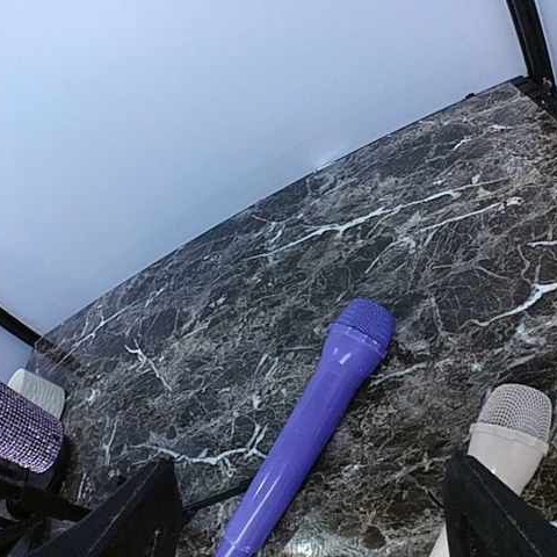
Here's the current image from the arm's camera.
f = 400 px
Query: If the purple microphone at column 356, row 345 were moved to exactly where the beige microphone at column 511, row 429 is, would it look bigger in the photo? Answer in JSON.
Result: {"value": "yes"}
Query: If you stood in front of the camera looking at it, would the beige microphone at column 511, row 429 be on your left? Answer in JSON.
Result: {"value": "yes"}
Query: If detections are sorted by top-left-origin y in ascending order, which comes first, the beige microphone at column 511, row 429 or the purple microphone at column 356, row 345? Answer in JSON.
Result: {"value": "the purple microphone"}
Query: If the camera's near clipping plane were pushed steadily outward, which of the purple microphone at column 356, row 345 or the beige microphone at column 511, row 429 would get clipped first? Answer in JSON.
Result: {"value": "the beige microphone"}
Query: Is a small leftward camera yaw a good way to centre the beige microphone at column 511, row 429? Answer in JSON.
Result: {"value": "no"}
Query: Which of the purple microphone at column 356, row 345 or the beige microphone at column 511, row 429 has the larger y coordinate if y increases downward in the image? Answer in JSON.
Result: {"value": "the beige microphone"}
